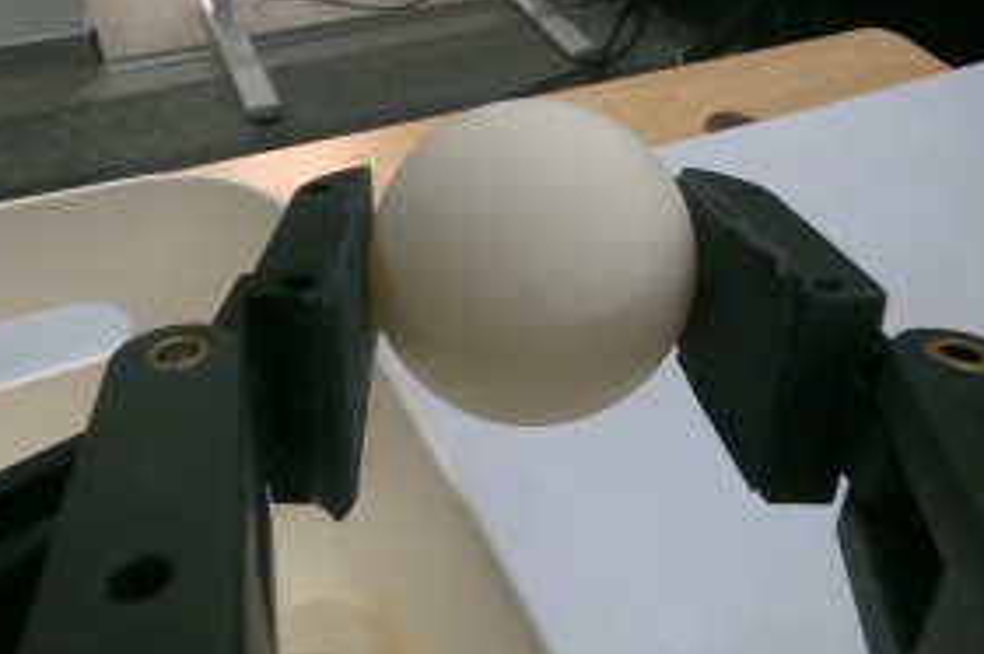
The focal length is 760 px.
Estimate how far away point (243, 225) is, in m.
0.203
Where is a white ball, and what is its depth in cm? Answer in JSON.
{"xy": [530, 260], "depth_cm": 9.8}
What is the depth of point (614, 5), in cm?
215.6
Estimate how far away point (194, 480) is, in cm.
6.1
